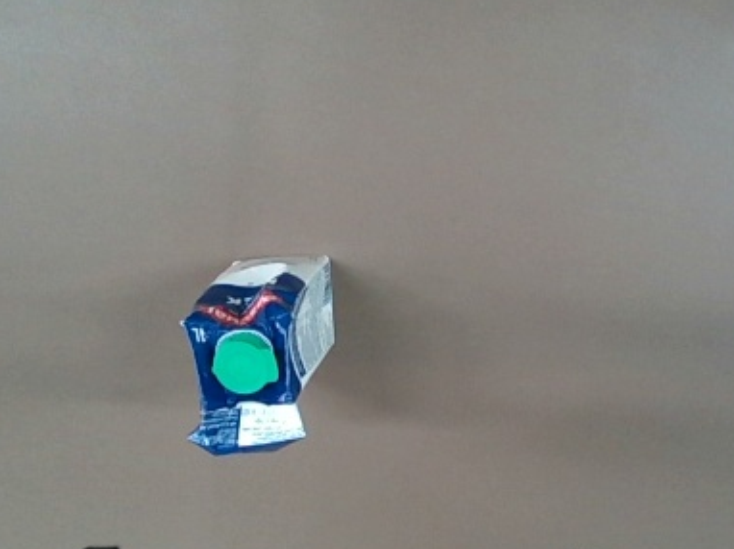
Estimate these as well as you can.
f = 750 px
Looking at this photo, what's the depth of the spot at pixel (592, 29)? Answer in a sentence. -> The z-distance from the camera to the spot at pixel (592, 29) is 0.536 m.
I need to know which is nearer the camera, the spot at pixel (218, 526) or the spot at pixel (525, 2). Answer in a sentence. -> Out of the spot at pixel (218, 526) and the spot at pixel (525, 2), closest to the camera is the spot at pixel (525, 2).
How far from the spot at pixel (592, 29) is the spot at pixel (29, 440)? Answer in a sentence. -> From the spot at pixel (29, 440) to the spot at pixel (592, 29) it is 0.544 m.
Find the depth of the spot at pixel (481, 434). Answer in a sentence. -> Relative to the camera, the spot at pixel (481, 434) sits at a depth of 0.594 m.
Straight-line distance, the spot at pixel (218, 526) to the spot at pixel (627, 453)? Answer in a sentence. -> The vector from the spot at pixel (218, 526) to the spot at pixel (627, 453) has a length of 0.343 m.
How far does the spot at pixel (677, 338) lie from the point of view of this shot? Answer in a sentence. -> In this image, the depth of the spot at pixel (677, 338) is roughly 0.573 m.
